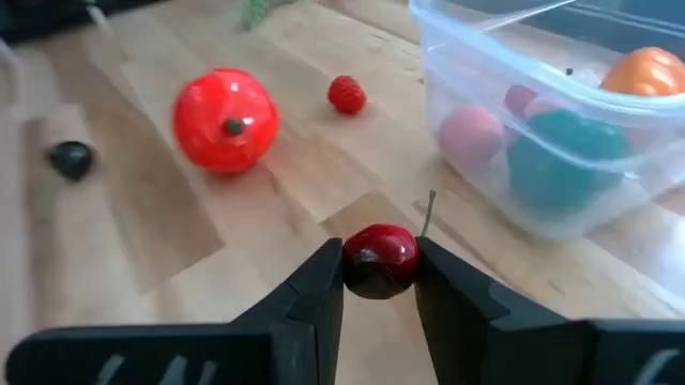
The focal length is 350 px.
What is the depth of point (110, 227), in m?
0.19
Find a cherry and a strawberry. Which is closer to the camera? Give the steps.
Cherry: pixel (381, 249), depth ≈ 9.3 cm
Strawberry: pixel (346, 94), depth ≈ 23.3 cm
Depths: 9.3 < 23.3
Answer: cherry
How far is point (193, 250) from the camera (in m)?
0.17
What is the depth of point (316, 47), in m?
0.33
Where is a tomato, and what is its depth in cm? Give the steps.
Position in the image: (227, 121)
Opposite edges: (187, 157), (260, 84)
Size in pixels = √((260 - 187)² + (157 - 84)²) = 103 px
Physical size ≈ 5.7 cm
Depth = focal length × physical size / size in pixels = 350 × 5.7 / 103 = 19.4 cm
